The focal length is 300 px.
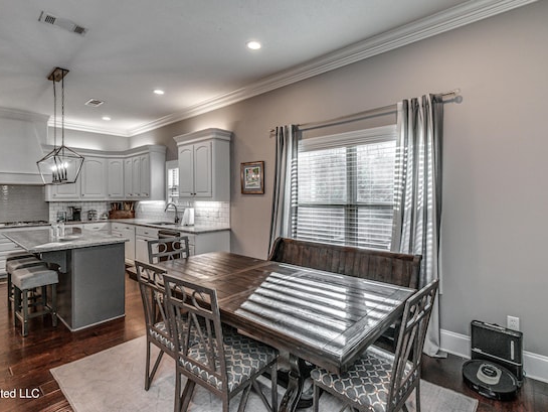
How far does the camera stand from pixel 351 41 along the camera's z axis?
3055 millimetres

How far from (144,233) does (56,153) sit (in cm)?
214

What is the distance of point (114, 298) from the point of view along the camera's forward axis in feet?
11.3

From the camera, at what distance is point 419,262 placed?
7.49ft

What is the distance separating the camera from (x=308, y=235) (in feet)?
11.9

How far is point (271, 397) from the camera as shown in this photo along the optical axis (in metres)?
1.92

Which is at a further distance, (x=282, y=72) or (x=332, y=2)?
(x=282, y=72)

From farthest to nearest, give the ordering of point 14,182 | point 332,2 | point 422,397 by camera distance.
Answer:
point 14,182
point 332,2
point 422,397

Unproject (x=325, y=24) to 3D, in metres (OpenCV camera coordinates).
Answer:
(0.47, -1.66, 2.74)

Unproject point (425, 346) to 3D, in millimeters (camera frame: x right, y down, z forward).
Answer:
(1341, 1233, 2631)

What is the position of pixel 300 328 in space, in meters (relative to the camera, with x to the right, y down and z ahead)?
(0.13, 0.58, 1.43)

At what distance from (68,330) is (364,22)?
13.8ft

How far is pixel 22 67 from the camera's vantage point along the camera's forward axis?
3.61 m

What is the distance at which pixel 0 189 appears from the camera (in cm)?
559

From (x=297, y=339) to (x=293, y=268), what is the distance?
4.09 feet

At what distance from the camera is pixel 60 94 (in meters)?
4.56

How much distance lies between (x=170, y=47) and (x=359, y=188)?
2.48 m

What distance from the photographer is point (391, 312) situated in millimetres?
1580

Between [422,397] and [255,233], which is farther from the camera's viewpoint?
[255,233]

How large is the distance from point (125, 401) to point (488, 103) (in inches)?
138

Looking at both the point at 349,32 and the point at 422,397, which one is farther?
the point at 349,32

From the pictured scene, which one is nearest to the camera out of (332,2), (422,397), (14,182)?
(422,397)

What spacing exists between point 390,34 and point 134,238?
5.12 metres
